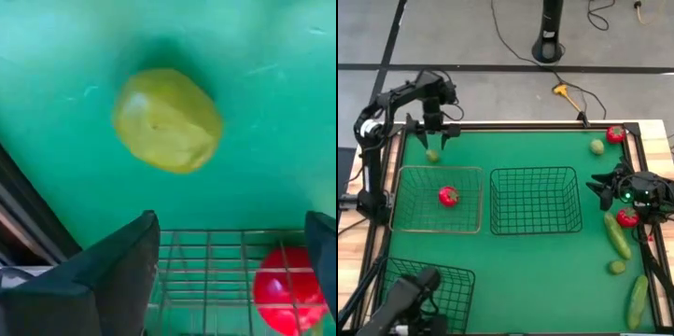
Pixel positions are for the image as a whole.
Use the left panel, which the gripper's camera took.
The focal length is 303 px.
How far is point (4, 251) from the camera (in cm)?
26.4
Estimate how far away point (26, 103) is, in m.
0.168
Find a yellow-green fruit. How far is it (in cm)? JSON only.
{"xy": [167, 119], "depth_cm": 12.8}
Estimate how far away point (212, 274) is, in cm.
30.8
